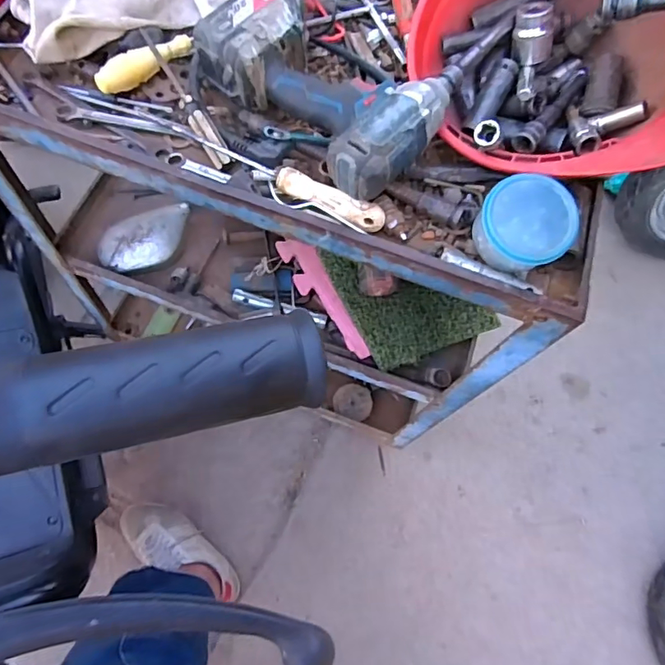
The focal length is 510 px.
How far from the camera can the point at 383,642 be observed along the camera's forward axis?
3.082ft

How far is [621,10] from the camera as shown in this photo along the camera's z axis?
397 millimetres

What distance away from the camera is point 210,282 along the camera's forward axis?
0.79 m

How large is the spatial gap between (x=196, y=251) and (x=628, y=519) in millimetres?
997

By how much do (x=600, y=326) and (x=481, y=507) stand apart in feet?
1.70

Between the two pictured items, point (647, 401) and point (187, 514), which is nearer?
point (187, 514)

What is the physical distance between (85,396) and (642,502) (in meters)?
1.21

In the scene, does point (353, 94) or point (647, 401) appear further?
point (647, 401)

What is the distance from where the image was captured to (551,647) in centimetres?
95.9

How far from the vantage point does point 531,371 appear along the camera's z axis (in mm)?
1161

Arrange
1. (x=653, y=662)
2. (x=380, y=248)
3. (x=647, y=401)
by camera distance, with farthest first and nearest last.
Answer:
(x=647, y=401) > (x=653, y=662) > (x=380, y=248)

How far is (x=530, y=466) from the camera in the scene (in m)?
1.09

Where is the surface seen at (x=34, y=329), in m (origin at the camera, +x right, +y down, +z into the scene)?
(-0.497, -0.006, 0.824)

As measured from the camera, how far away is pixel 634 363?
47.37 inches

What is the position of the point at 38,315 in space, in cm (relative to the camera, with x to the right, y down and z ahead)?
(-49.8, -2.9, 83.6)

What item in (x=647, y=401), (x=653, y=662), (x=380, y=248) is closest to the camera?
(x=380, y=248)

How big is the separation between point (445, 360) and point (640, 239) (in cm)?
75.2

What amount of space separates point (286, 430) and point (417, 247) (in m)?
0.69

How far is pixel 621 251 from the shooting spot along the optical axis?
125.1 centimetres

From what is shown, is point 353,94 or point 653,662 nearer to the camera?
point 353,94

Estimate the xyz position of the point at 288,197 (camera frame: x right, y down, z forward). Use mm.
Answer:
(-44, -131, 491)

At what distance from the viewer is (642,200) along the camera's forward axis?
1175 mm

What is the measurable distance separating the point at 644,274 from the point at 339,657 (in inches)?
42.49
